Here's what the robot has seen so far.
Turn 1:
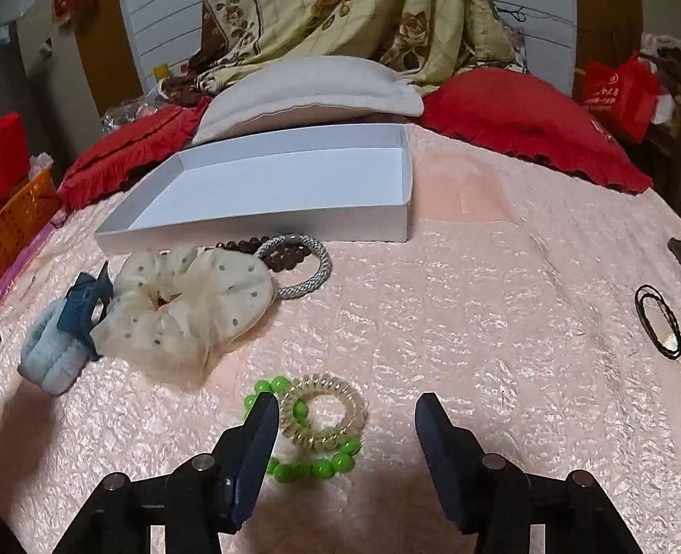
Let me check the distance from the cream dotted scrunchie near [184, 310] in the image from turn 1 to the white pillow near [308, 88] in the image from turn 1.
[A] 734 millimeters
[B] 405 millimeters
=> B
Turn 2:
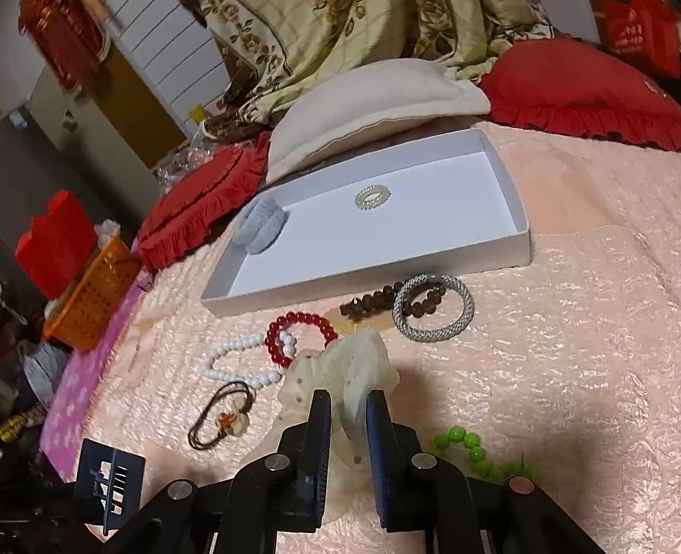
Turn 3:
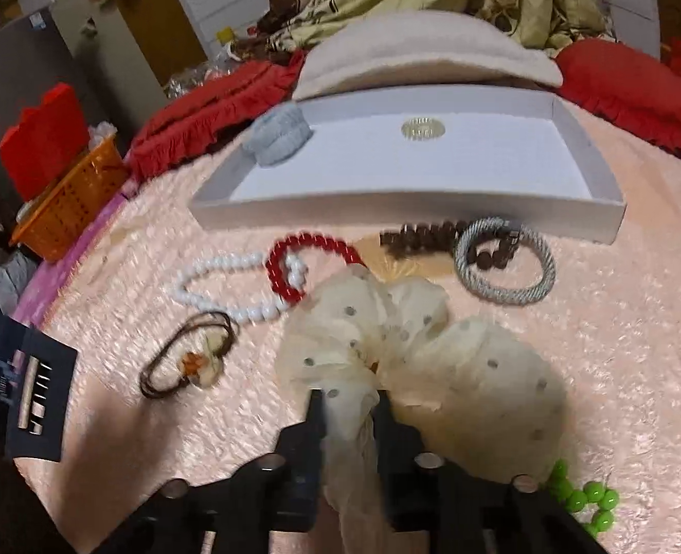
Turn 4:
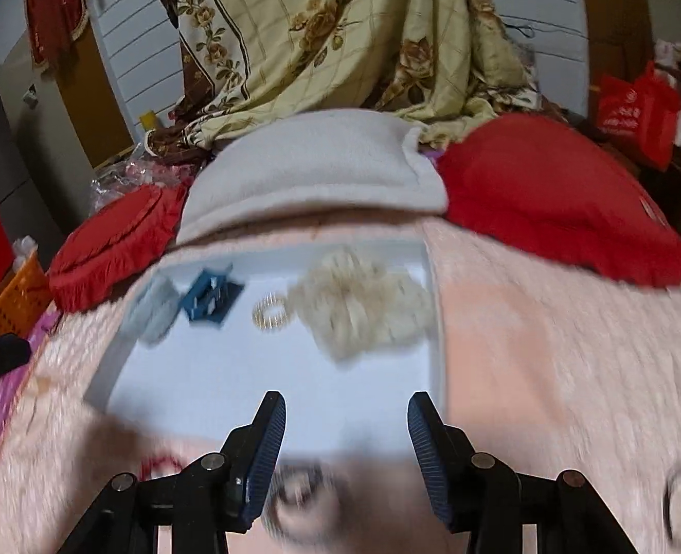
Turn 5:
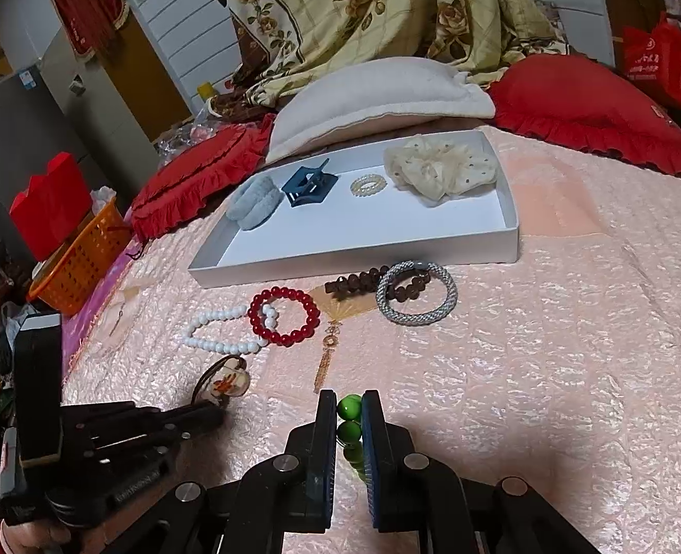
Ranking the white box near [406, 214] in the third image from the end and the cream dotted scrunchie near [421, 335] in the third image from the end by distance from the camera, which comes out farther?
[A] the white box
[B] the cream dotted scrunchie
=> A
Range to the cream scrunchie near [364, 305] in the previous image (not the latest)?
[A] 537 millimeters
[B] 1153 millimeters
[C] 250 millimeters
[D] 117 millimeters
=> C
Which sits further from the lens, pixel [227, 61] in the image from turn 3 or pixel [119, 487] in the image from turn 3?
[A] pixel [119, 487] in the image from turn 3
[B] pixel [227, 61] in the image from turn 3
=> B
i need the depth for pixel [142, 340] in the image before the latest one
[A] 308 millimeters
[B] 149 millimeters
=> A
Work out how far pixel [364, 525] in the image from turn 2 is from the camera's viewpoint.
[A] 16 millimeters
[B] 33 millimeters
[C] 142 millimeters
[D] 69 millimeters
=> C
